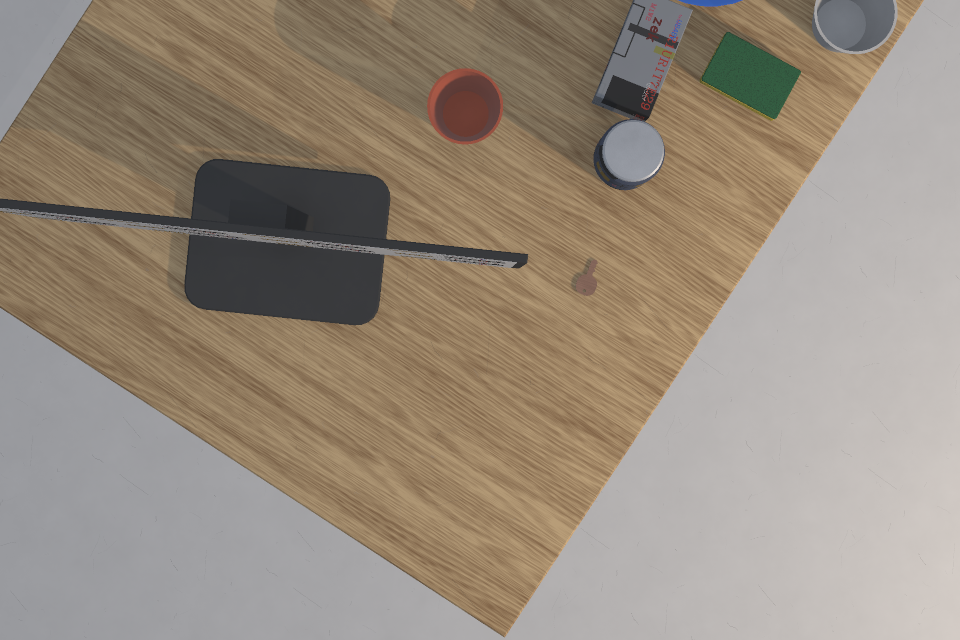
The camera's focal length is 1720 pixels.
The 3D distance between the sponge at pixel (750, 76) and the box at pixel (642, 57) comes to 0.4 feet.
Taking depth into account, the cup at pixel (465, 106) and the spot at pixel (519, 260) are 1.5 feet apart.
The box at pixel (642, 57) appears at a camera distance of 6.1 feet.
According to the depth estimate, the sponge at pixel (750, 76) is 6.3 feet from the camera.
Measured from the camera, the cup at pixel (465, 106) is 6.4 feet away.
